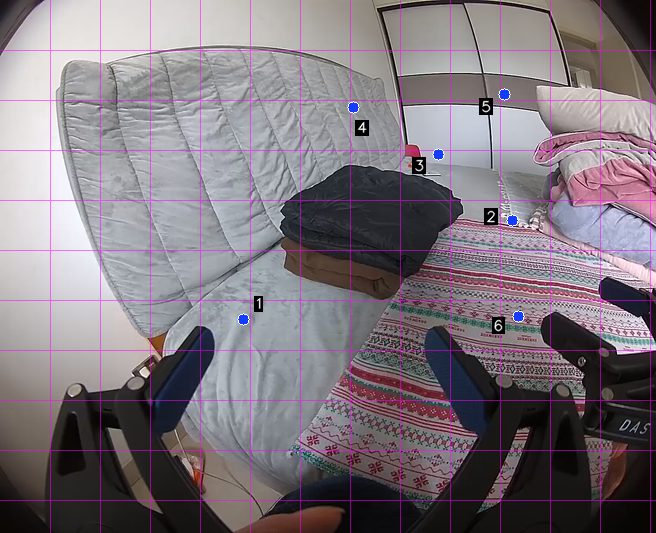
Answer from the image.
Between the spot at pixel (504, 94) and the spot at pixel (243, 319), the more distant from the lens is the spot at pixel (504, 94).
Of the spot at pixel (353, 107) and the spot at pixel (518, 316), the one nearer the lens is the spot at pixel (518, 316).
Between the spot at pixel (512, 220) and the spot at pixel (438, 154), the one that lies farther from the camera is the spot at pixel (438, 154).
